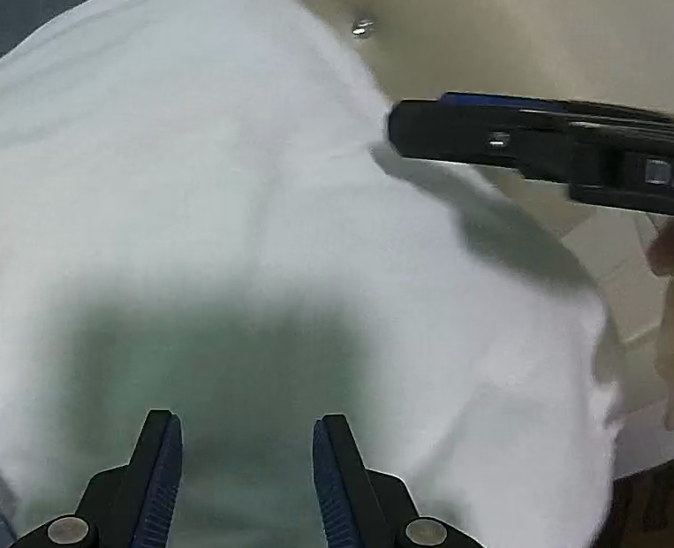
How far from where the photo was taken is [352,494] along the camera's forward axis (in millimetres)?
94

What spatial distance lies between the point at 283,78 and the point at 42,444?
14.4 cm

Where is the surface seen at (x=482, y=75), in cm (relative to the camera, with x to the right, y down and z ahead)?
(12.1, -15.7, 40.8)

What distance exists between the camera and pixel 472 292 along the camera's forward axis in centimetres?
18.6

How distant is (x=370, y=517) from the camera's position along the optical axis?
0.288 ft

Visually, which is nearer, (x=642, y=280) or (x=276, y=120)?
(x=276, y=120)

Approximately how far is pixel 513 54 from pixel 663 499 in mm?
1175

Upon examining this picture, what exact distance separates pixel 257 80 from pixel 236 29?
0.026m

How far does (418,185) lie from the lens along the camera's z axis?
7.65 inches

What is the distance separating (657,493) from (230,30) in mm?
1387

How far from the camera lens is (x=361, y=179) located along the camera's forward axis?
184 mm

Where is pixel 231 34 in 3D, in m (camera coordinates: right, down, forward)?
(-0.036, -0.089, 0.185)

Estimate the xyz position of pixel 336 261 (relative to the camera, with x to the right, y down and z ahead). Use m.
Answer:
(0.000, -0.004, 0.168)

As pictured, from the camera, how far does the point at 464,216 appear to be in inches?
7.84

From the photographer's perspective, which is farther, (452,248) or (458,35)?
(458,35)

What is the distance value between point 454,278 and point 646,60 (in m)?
0.305

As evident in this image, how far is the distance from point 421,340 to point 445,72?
318 mm

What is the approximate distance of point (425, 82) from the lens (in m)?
0.433

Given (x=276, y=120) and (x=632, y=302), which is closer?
(x=276, y=120)

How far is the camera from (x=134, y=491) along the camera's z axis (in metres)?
0.089

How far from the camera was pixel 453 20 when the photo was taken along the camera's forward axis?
15.52 inches
